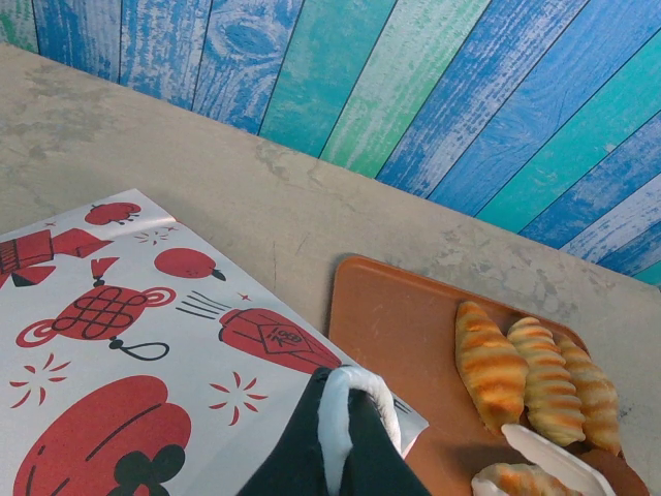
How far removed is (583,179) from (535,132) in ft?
0.421

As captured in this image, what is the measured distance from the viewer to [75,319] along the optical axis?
0.219 meters

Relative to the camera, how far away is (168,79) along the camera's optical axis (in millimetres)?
520

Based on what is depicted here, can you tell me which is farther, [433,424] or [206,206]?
[206,206]

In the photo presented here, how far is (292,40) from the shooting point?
48.2cm

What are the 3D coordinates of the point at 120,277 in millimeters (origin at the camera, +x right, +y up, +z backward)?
(-134, -18, -253)

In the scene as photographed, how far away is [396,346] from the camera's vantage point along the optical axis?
0.441 metres

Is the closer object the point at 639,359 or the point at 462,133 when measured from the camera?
the point at 462,133

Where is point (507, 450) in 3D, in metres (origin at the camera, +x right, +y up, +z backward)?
(0.185, -0.212, -0.421)

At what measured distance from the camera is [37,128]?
0.423m

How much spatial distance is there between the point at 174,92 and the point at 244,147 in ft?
0.394

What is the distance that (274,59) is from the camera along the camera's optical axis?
0.499 m

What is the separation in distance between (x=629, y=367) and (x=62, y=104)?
0.831 metres

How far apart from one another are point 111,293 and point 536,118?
54.9cm

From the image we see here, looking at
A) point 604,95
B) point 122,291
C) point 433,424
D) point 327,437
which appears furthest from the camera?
point 604,95

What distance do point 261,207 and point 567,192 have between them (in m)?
0.485

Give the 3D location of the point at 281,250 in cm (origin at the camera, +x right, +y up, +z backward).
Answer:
(-5.8, -0.2, -45.9)

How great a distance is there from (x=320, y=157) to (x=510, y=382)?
39.1 centimetres

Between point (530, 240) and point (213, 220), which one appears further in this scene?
point (530, 240)

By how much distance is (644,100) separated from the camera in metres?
0.516

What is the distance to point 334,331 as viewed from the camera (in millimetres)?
421

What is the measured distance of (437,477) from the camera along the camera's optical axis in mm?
374

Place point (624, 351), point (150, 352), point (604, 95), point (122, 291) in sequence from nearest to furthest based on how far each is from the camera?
point (150, 352) < point (122, 291) < point (604, 95) < point (624, 351)
